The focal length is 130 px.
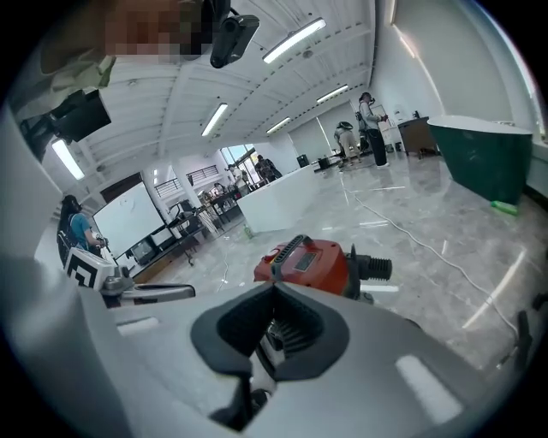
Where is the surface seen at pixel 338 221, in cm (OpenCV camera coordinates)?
(62.8, 3.9, 120.9)

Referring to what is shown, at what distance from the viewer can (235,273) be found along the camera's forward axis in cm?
118.1

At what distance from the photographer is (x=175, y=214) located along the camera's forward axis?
3427mm

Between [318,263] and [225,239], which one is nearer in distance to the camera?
[318,263]

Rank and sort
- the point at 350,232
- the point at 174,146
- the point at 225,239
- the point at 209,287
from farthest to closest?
the point at 174,146, the point at 225,239, the point at 209,287, the point at 350,232

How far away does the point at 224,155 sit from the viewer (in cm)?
528.5

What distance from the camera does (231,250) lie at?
1777mm

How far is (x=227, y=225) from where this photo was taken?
361.6cm

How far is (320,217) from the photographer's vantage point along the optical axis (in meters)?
1.472

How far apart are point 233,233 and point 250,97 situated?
355.0cm

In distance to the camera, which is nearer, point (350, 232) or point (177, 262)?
point (350, 232)

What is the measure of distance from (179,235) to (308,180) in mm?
3733

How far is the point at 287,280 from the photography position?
0.262 metres

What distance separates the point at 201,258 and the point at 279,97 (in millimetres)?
4840

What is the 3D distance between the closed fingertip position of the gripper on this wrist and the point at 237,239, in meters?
2.104

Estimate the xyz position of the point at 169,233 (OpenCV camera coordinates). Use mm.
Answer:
(-3464, 547, 3487)

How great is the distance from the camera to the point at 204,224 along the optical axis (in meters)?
3.645

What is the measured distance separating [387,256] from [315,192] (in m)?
1.850

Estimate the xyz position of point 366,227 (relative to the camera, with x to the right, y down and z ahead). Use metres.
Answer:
(0.739, 0.081, 0.916)

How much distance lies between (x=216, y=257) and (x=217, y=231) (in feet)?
6.251

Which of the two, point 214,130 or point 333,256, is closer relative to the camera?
point 333,256

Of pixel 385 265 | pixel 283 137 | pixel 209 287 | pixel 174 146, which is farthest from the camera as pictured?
pixel 283 137

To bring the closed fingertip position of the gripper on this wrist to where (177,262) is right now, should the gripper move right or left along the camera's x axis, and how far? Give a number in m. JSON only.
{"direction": "left", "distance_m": 2.316}

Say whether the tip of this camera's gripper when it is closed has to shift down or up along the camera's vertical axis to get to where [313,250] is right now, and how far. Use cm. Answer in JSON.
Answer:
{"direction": "down", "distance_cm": 3.1}

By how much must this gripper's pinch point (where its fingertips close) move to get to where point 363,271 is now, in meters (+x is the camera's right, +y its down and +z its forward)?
(0.208, 0.072, 0.142)

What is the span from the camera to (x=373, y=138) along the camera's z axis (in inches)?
77.83

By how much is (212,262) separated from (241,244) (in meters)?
0.493
